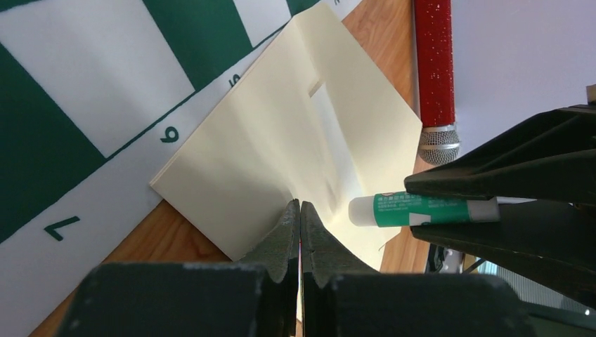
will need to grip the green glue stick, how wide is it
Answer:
roughly 0.015 meters
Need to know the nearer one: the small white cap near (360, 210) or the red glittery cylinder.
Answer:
the small white cap
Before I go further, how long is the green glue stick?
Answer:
roughly 0.075 meters
